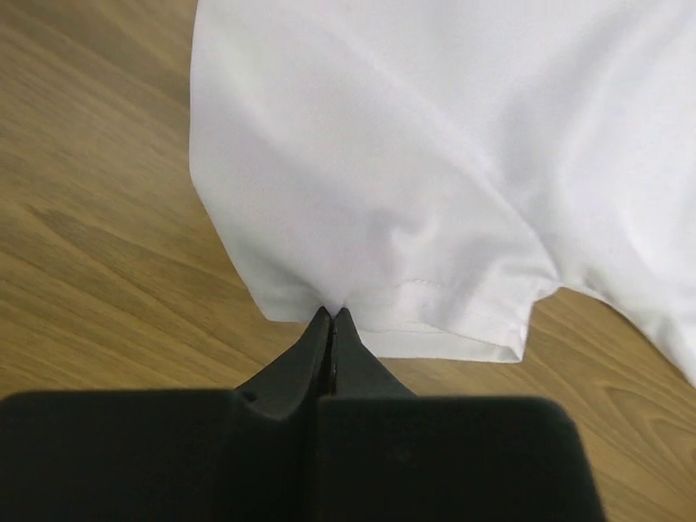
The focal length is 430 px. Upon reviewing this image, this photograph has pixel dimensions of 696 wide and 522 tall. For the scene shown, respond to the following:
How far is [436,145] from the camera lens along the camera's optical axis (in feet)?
0.569

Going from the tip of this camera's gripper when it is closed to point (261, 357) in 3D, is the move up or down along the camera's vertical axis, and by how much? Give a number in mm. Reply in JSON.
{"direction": "down", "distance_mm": 25}

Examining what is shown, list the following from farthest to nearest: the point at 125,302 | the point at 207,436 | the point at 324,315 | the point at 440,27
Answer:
the point at 125,302 → the point at 440,27 → the point at 324,315 → the point at 207,436

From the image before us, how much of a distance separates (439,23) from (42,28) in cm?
13.9

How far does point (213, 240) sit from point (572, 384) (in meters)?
0.203

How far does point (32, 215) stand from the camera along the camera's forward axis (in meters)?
0.166

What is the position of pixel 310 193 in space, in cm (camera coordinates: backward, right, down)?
(-17.5, -1.7, -3.0)

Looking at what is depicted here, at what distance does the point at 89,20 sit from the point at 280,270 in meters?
0.112

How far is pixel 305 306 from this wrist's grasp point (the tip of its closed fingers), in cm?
4.6

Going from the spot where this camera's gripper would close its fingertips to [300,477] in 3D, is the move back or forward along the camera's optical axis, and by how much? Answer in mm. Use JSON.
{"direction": "back", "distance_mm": 92}

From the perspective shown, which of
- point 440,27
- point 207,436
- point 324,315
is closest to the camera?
point 207,436

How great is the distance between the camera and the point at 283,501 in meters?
0.058

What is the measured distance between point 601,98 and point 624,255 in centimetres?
7.5

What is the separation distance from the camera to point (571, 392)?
0.772ft

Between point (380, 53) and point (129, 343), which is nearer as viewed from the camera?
point (380, 53)

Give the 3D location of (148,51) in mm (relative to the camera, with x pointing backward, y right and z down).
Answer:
(-150, -72, -76)

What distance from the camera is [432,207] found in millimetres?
182

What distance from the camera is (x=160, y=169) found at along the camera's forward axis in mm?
165

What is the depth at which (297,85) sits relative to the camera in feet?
0.523

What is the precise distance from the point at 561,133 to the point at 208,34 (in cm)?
14.5

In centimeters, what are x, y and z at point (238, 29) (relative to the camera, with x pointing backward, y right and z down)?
(-15.0, -4.0, -8.4)

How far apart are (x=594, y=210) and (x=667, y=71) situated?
6.1 cm

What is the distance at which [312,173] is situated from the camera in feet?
0.563

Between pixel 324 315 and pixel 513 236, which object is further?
pixel 513 236

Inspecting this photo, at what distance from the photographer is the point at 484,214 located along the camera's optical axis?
0.185 metres

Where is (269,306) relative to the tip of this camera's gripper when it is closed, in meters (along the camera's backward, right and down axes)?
(-0.044, -0.031, -0.001)
